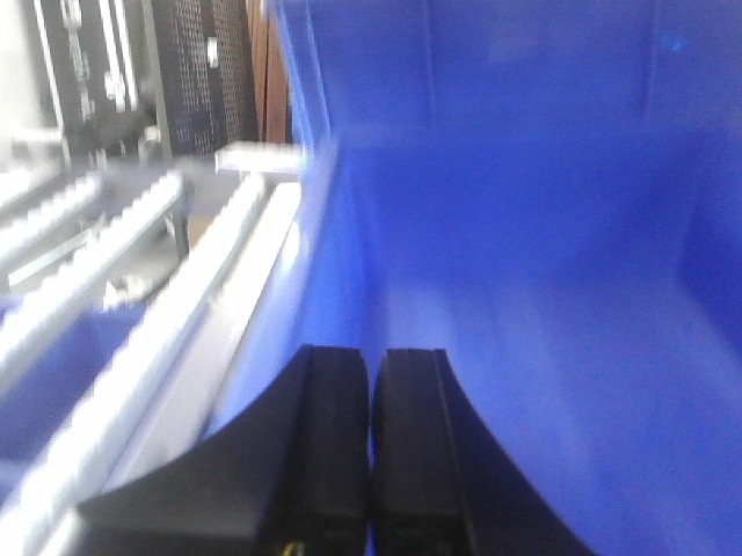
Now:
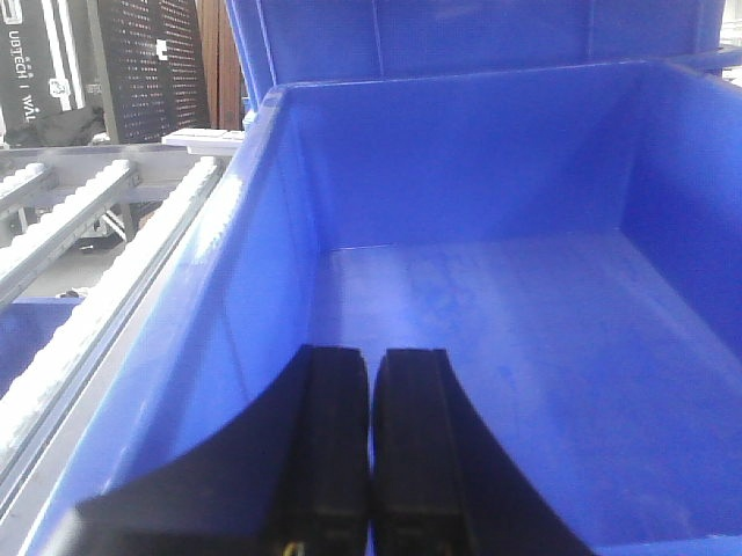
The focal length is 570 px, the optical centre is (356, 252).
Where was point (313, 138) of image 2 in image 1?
[365, 182]
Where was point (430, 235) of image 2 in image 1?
[478, 278]
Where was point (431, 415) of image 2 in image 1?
on the gripper
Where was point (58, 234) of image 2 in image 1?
[115, 254]
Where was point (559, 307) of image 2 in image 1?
[609, 365]
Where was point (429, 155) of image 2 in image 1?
[480, 201]
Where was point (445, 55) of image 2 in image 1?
[500, 102]
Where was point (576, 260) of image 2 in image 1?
[628, 312]
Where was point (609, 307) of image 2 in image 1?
[661, 368]
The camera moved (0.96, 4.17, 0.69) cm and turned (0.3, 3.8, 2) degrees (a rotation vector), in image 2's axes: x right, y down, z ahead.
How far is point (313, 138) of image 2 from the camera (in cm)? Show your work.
Same point in image 1: (365, 182)
Lens distortion: small
Corrected for the turn = (365, 182) rotated by (-0.3, -3.8, -2) degrees = (325, 185)
Shift in y = 185 - 138 = 47 px
Pixels from centre = 185 - 252 = -67 px
Depth = (focal length * move down - pixels from centre * move ahead) / shift = (570 * 4.17 - (-67) * 0.69) / 47 = (2376.9 - (-46.23)) / 47 = 2423.13 / 47 = 51.6 cm
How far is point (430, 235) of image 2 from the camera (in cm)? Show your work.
Same point in image 1: (478, 278)
Lens distortion: small
Corrected for the turn = (478, 278) rotated by (-0.3, -3.8, -2) degrees = (440, 277)
Shift in y = 277 - 235 = 42 px
Pixels from centre = 277 - 252 = 25 px
Depth = (focal length * move down - pixels from centre * move ahead) / shift = (570 * 4.17 - 25 * 0.69) / 42 = (2376.9 - 17.25) / 42 = 2359.65 / 42 = 56.2 cm
